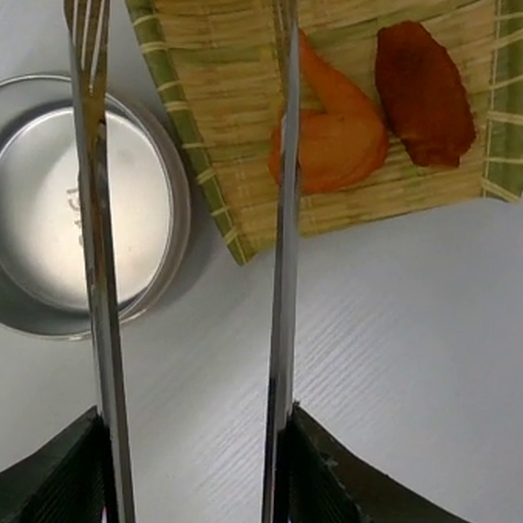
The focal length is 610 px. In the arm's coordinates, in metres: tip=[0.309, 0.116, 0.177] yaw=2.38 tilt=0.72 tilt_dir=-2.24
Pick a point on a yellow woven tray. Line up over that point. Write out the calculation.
Yellow woven tray: at (206, 34)
Going straight down, the gripper lands at: (221, 324)
Offset right in the picture: about -0.007 m
Offset up in the picture: about 0.134 m
Picture right, in the arm's axes = (cos(yaw), sin(yaw)) = (cos(2.38), sin(2.38)) = (-0.724, 0.690)
Picture up, in the arm's axes = (-sin(yaw), cos(yaw)) = (-0.690, -0.724)
Move = offset right * picture right + offset up * picture up = -0.007 * (-0.724, 0.690) + 0.134 * (-0.690, -0.724) = (-0.087, -0.102) m
New position = tip + move = (0.309, 0.116) + (-0.087, -0.102) = (0.222, 0.014) m
Length of the move = sqrt((-0.087)^2 + (-0.102)^2) = 0.134 m
Lined up before the move (within 0.02 m)? 0.134 >= 0.02, so no
